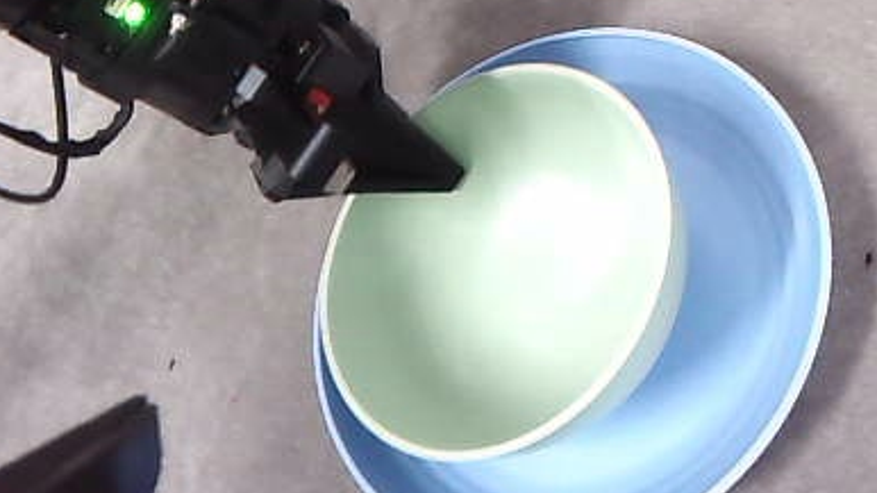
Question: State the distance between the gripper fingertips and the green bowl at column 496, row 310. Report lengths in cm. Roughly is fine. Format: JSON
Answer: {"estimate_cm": 25}

